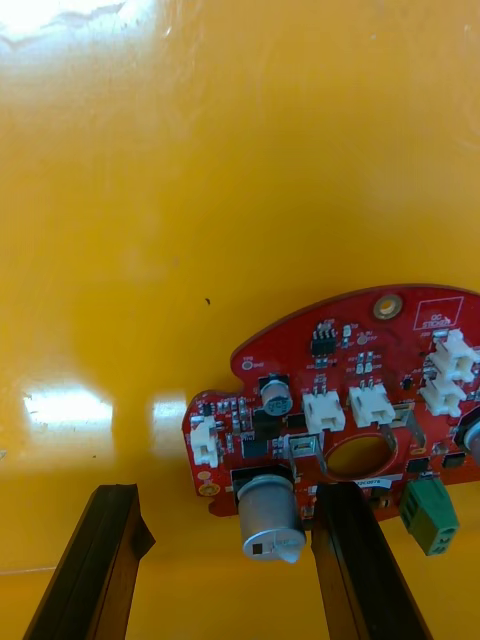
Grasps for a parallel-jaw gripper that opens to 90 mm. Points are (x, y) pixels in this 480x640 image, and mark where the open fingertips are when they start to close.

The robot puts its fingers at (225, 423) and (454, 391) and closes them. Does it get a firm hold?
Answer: No

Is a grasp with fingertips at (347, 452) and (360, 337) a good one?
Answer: Yes

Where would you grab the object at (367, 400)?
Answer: [[336, 443], [354, 354]]

